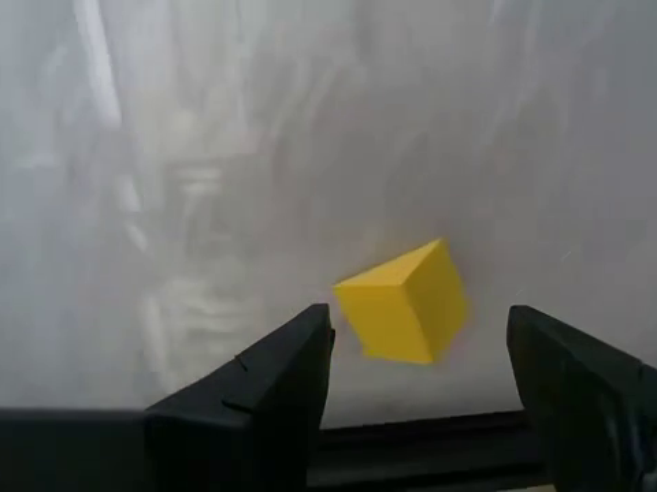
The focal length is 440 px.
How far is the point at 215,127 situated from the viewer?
0.431 feet

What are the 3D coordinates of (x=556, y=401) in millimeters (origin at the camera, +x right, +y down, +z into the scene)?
(42, 29, 78)

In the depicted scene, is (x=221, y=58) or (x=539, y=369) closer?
(x=539, y=369)

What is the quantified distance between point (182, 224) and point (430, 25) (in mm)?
95

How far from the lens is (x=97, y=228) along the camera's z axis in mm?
138

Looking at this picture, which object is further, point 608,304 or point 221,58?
point 608,304

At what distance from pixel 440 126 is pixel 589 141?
5.2 centimetres

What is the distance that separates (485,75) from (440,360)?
0.327ft

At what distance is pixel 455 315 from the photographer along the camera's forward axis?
14.4 cm

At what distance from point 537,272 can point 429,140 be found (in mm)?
64

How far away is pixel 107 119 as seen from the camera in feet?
0.423

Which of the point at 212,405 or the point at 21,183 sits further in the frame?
the point at 21,183

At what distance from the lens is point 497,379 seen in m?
0.166

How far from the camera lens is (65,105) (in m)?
0.127

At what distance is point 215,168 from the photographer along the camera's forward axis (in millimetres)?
135

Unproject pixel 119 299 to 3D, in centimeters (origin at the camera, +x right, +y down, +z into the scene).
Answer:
(-6.6, 1.7, 14.6)

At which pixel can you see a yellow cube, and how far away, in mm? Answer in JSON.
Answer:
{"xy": [404, 305], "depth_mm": 130}

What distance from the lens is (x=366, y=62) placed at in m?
0.128
